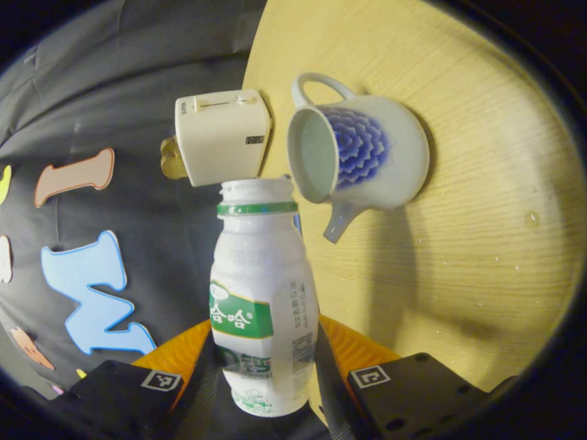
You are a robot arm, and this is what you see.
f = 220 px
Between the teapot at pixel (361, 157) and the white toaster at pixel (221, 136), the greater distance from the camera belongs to the white toaster.
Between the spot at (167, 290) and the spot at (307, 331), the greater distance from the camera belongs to the spot at (167, 290).
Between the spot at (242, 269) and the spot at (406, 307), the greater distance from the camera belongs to the spot at (406, 307).
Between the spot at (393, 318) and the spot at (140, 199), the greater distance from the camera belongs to the spot at (140, 199).
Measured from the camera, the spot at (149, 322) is 386mm away.
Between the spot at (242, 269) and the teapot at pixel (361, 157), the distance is 99mm.
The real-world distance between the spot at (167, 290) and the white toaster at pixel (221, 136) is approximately 415mm.
